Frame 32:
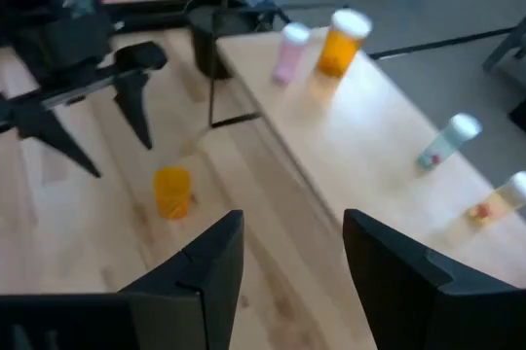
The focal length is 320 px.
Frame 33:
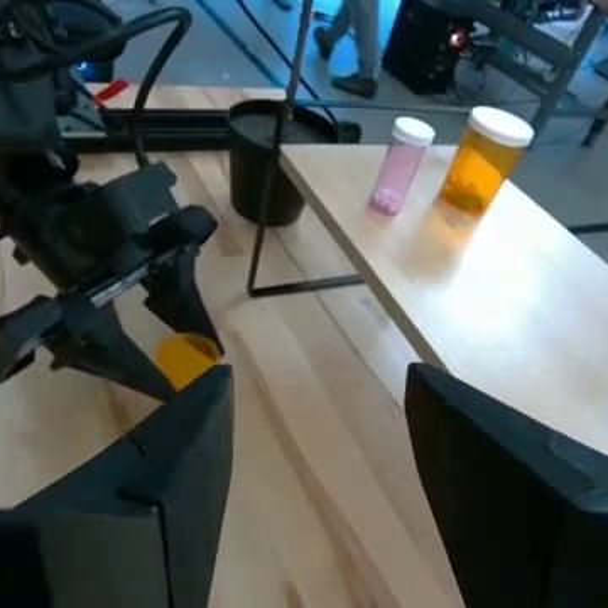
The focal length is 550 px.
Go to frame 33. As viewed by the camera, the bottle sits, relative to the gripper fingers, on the right.
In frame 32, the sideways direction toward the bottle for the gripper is left.
